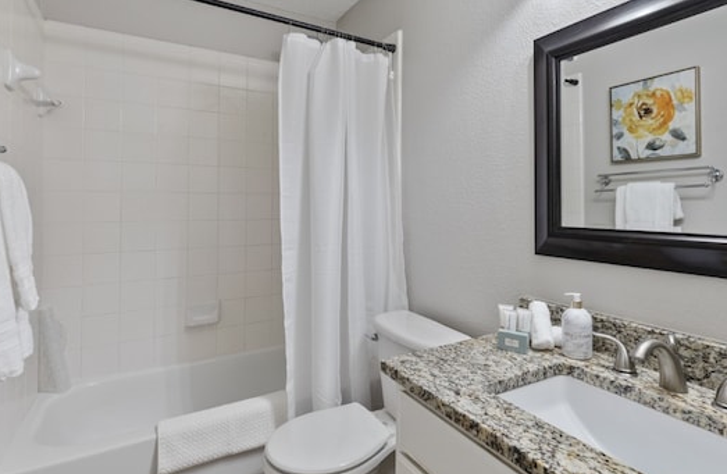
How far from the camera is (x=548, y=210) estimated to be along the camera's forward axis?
3.92ft

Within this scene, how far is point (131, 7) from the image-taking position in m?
2.15

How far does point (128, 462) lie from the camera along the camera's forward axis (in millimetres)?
1514

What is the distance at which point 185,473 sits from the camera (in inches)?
62.9

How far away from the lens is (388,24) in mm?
2003

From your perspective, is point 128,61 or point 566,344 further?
point 128,61

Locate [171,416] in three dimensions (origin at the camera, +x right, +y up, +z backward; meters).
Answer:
(-1.01, -0.95, -2.23)

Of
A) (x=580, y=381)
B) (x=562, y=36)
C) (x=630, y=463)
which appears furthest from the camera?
(x=562, y=36)

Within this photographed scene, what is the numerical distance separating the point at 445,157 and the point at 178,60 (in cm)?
163

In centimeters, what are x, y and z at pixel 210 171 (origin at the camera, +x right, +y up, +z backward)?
(-87, 38, -234)

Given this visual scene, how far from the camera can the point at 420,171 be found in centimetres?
180

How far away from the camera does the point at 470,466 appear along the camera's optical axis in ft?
2.47

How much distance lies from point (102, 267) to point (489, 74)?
2.07 meters

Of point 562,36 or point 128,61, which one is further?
point 128,61

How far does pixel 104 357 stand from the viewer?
216cm

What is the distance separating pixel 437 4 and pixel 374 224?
1008mm

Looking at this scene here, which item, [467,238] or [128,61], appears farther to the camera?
[128,61]

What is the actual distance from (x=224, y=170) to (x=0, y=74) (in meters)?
1.09

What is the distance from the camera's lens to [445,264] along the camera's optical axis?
5.49 feet

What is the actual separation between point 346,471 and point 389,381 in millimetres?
400

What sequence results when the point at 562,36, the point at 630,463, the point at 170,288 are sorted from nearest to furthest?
the point at 630,463, the point at 562,36, the point at 170,288

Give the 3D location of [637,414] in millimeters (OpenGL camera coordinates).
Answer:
(584, -377, -812)

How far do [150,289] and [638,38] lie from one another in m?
2.39
